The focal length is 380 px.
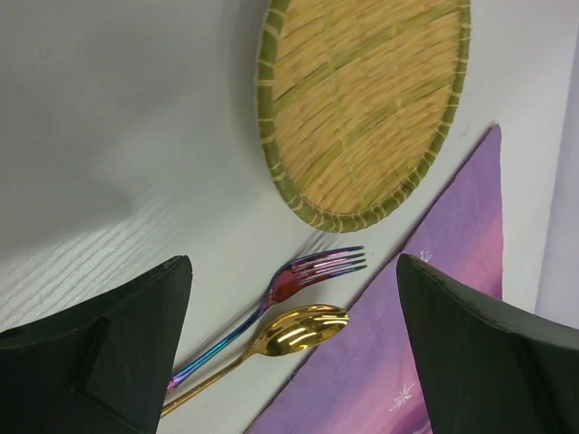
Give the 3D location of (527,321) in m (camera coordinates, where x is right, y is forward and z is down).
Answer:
(0.053, 0.082, 0.023)

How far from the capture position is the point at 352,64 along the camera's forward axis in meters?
0.205

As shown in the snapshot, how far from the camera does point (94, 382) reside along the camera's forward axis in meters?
0.079

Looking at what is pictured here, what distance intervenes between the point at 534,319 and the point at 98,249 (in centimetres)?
15.4

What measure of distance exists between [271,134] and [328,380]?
238mm

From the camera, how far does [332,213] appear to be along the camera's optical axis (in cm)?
22.2

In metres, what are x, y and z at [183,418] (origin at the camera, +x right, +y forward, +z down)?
(-0.063, 0.222, 0.120)

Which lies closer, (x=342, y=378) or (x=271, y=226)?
(x=271, y=226)

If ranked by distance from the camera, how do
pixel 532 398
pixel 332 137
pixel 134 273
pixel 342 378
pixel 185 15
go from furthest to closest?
1. pixel 342 378
2. pixel 332 137
3. pixel 134 273
4. pixel 185 15
5. pixel 532 398

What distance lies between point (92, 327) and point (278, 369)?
21.0cm

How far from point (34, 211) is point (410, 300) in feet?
0.458

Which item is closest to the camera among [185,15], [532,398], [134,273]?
[532,398]

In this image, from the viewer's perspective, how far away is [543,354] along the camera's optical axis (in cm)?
6.1

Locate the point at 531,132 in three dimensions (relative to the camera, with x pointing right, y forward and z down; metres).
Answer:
(0.297, 0.453, -0.104)

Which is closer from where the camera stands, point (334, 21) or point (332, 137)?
point (334, 21)

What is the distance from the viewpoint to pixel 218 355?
0.734 feet

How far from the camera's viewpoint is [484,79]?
32.6cm

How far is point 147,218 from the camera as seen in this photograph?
6.51 inches

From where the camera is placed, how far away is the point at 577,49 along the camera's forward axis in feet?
1.501

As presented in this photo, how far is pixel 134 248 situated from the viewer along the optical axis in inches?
6.53

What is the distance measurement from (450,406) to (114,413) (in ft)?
0.278

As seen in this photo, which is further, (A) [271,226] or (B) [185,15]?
(A) [271,226]

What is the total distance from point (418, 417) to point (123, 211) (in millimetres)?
532
